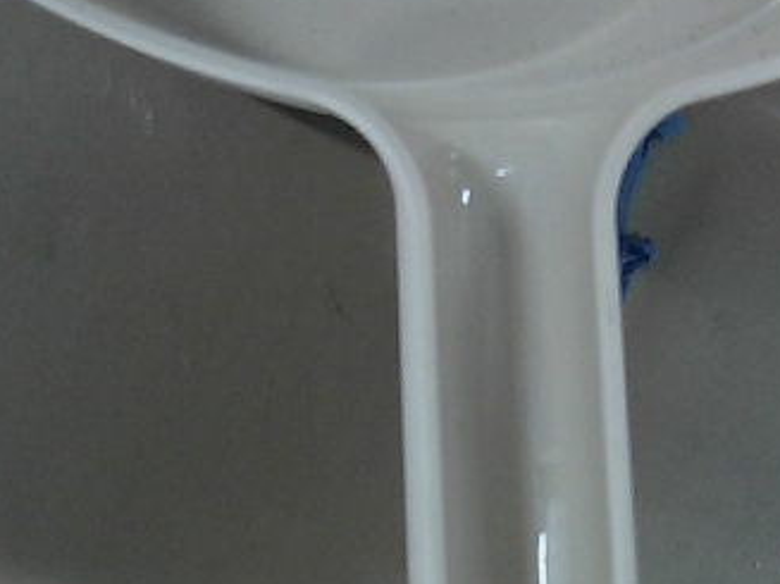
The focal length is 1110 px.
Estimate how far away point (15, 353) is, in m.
0.22
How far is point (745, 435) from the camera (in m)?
0.23
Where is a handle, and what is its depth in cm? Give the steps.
Location: (518, 492)
Edge pixels: (409, 552), (633, 543)
Span in pixels = √((633 − 409)² + (552 − 543)²) = 224 px
Real span ≈ 2.9 cm
Depth = focal length × real span / span in pixels = 1110 × 2.9 / 224 = 14.4 cm
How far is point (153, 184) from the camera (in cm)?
21.5
